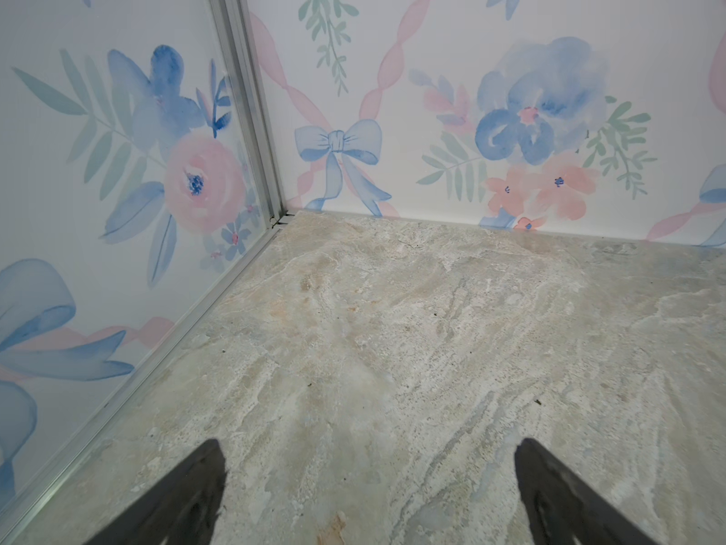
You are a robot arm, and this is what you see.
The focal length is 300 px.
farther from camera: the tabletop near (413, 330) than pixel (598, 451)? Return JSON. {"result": true}
